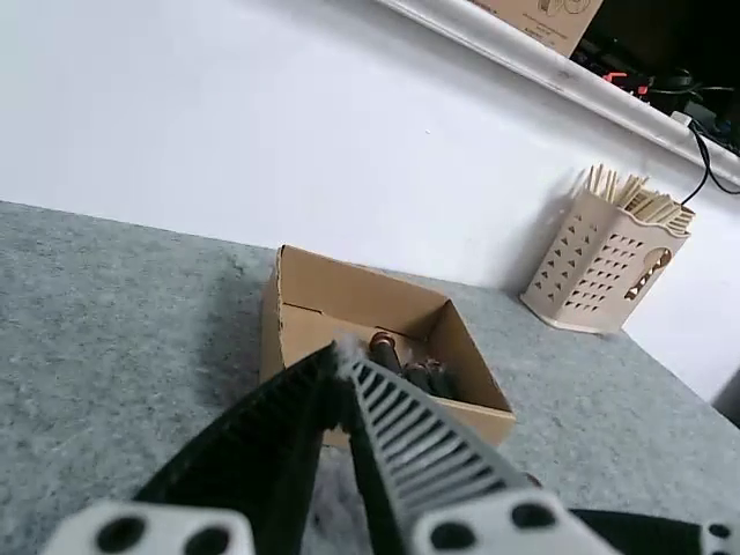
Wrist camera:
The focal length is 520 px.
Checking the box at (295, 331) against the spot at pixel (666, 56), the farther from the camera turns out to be the spot at pixel (666, 56).
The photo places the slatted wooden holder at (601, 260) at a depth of 60.3 cm.
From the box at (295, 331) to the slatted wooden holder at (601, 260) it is 38.6 cm.
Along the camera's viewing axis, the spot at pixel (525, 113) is 55.1 cm out.
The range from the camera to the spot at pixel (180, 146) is 43.6 cm.
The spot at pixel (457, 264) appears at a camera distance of 63.0 cm.
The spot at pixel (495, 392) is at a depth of 35.8 cm.
